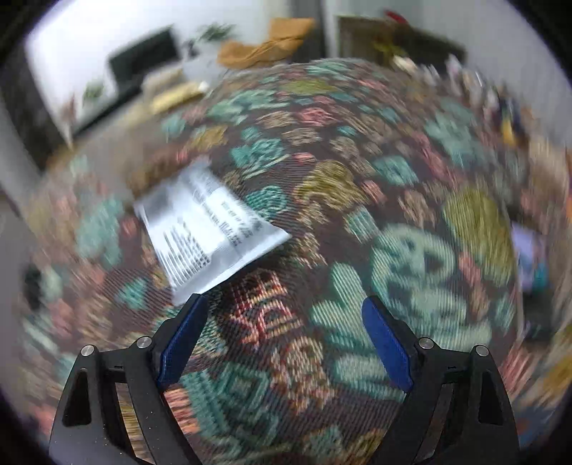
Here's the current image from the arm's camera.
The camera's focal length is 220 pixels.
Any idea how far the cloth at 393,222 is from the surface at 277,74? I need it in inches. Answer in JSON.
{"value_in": 16.6}
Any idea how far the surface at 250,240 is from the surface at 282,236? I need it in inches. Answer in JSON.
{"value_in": 0.9}
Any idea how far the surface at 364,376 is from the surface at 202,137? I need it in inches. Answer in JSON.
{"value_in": 11.4}
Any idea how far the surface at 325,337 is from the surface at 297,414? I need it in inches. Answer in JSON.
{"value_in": 1.8}
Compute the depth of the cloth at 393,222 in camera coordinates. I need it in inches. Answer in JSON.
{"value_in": 5.6}
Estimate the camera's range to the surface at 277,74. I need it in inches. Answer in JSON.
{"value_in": 14.9}
